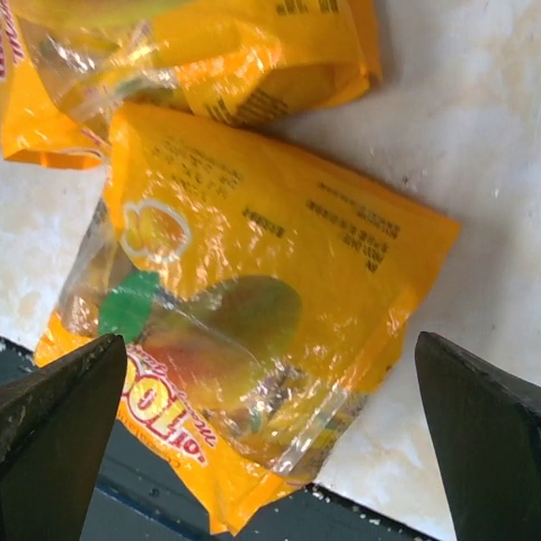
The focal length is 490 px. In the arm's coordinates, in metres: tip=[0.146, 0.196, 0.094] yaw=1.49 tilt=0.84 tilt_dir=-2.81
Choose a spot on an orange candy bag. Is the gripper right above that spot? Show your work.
Orange candy bag: pixel (257, 265)
Where the gripper would land: (293, 328)
Gap right in the image ≈ -0.012 m
Gap up in the image ≈ 0.021 m
Image right, in the arm's axes = (cos(yaw), sin(yaw)) = (cos(1.49), sin(1.49)) = (0.081, 0.997)
Image up, in the arm's axes = (-sin(yaw), cos(yaw)) = (-0.997, 0.081)
Move = gap right × image right + gap up × image up = -0.012 × (0.081, 0.997) + 0.021 × (-0.997, 0.081) = (-0.022, -0.010) m
Target = tip + move = (0.146, 0.196) + (-0.022, -0.010) = (0.124, 0.186) m
Distance to move = √((-0.022)² + (-0.010)²) = 0.024 m
Lined up (within 0.02 m)? 0.024 ≥ 0.02, so no
